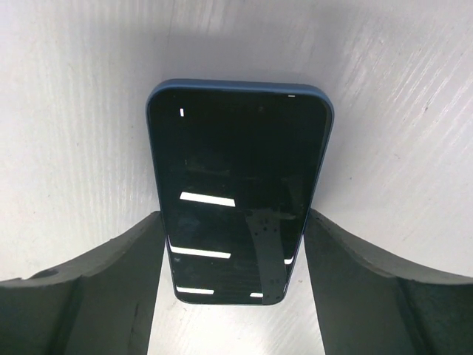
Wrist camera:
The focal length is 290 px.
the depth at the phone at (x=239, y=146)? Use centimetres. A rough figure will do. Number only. 12
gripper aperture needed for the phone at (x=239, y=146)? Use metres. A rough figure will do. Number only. 0.07
